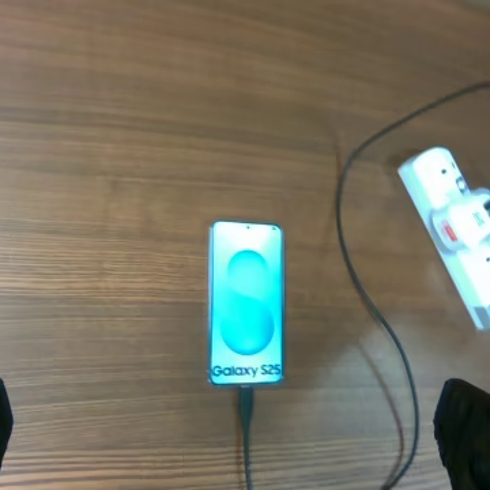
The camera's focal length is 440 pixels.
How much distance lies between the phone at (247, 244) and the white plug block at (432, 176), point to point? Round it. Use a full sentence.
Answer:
The phone at (247, 244) and the white plug block at (432, 176) sit about 22 cm from each other.
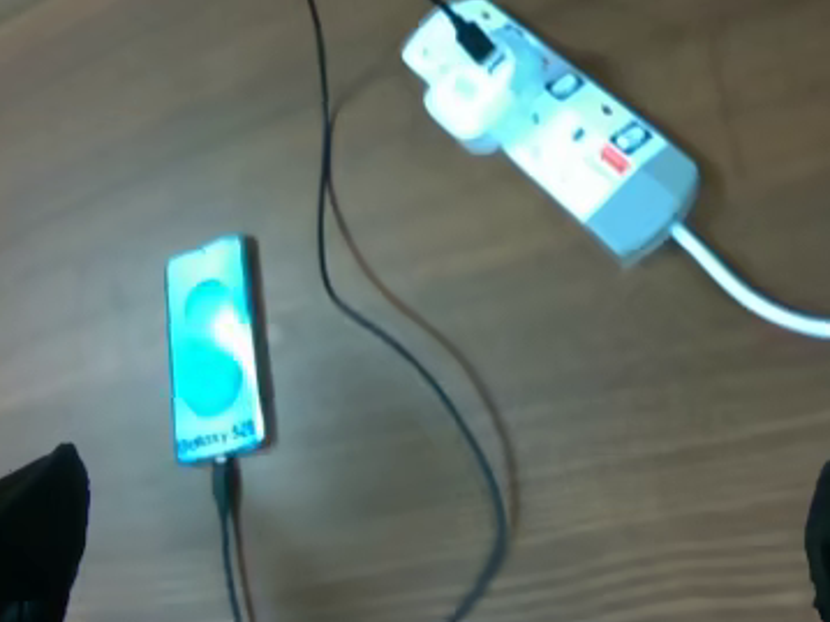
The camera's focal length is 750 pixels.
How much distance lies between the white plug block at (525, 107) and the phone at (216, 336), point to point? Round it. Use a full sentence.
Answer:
The white plug block at (525, 107) and the phone at (216, 336) sit about 25 cm from each other.
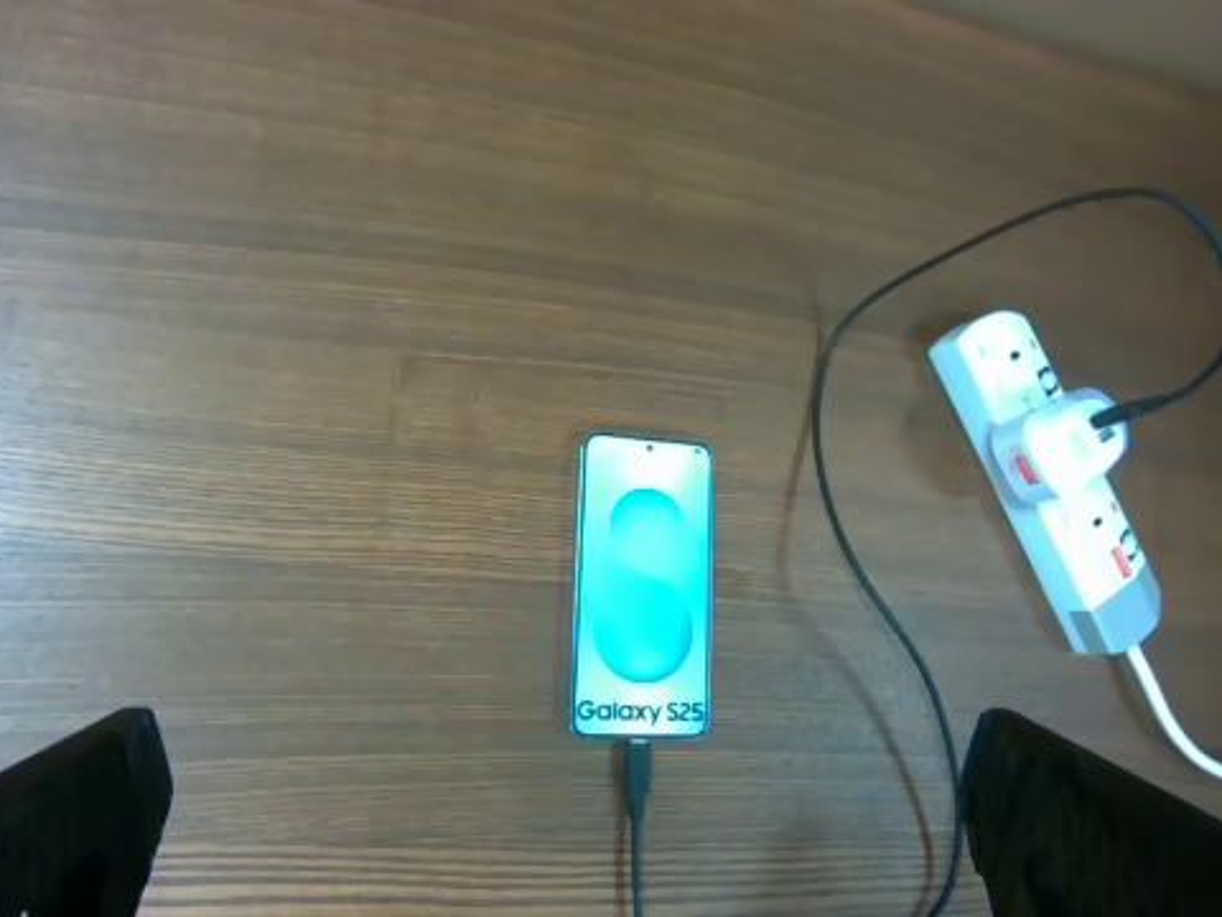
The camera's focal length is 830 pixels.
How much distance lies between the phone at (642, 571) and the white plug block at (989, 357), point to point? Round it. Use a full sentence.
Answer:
The phone at (642, 571) and the white plug block at (989, 357) sit about 24 cm from each other.
